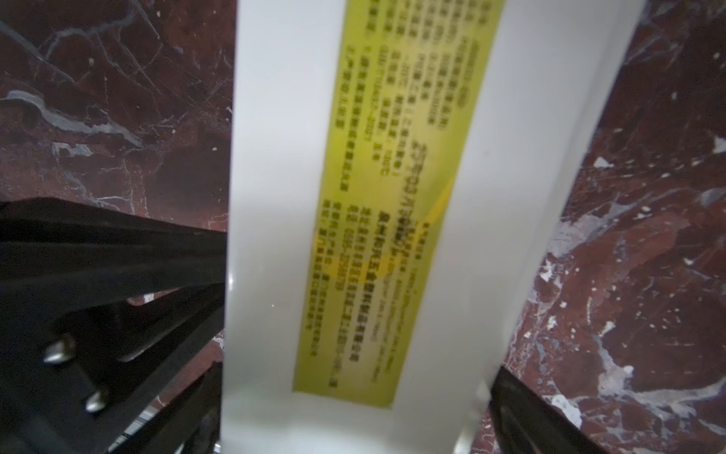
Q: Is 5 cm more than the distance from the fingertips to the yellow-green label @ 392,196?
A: no
